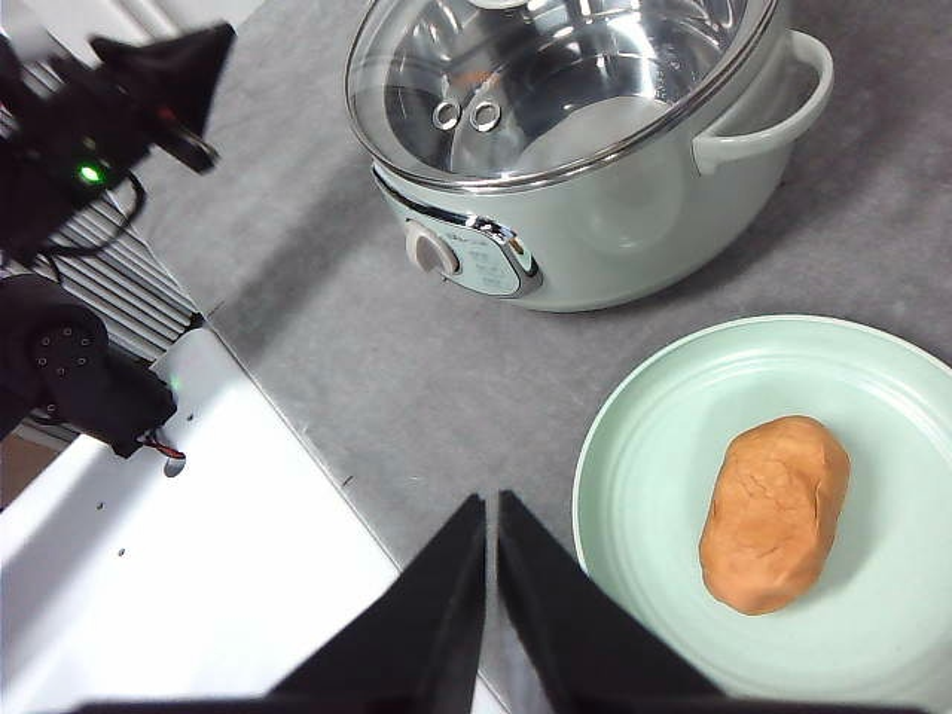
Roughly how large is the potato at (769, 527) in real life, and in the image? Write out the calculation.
Real size ≈ 9.0 cm
Endpoints: (746, 614), (800, 417)
Size in pixels = √((800 - 746)² + (614 - 417)²) = 204 px
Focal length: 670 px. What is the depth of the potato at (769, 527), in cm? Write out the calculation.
Depth = focal length × real size / size in pixels = 670 × 9.0 / 204 = 29.6 cm
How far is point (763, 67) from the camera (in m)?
0.311
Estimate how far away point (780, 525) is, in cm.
28.5
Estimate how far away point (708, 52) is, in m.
0.399
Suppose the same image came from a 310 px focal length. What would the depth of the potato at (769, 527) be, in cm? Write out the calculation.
Depth = focal length × real size / size in pixels = 310 × 9.0 / 204 = 13.7 cm
